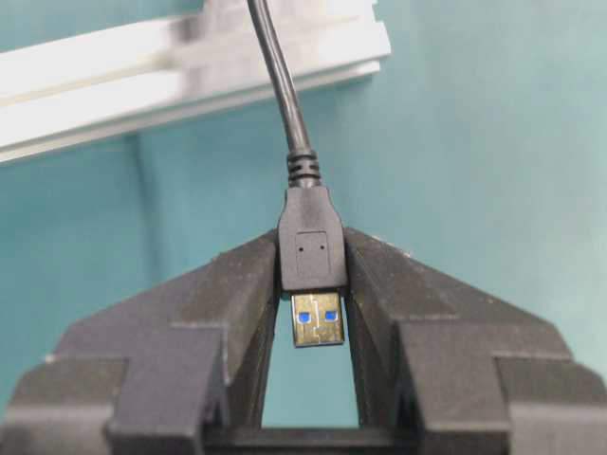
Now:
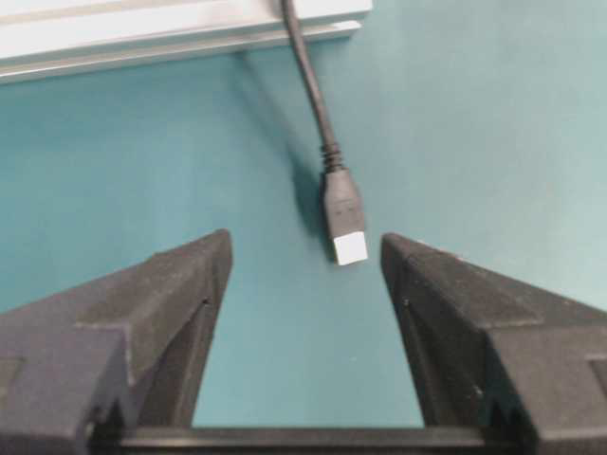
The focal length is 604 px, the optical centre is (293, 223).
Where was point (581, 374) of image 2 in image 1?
on the gripper
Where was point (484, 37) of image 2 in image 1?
[521, 61]
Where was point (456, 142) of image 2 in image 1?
[499, 183]
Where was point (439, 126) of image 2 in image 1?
[478, 167]
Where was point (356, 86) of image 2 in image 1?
[381, 132]
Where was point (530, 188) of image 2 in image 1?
[587, 226]
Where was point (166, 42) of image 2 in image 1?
[168, 110]
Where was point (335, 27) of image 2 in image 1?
[356, 72]
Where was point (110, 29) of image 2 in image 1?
[106, 105]
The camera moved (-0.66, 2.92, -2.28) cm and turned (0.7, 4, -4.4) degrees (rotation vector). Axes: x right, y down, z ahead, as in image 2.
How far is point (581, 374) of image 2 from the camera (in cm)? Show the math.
Match in image 1: it moves with the camera, so can't triangulate
Depth ≈ 8.0 cm
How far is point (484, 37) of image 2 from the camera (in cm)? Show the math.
Match in image 1: (521, 61)
Lens distortion: small
Corrected for the turn = (521, 61) rotated by (-0.7, -4, 4.4) degrees = (484, 89)
Parallax in y = 89 - 37 = 52 px
Pixels from centre = 89 - 223 = -134 px
Depth = (focal length × move down - pixels from centre × move ahead) / parallax = (604 × 2.92 - (-134) × (-2.28)) / 52 = (1763.68 - 305.52) / 52 = 1458.16 / 52 = 28.0 cm
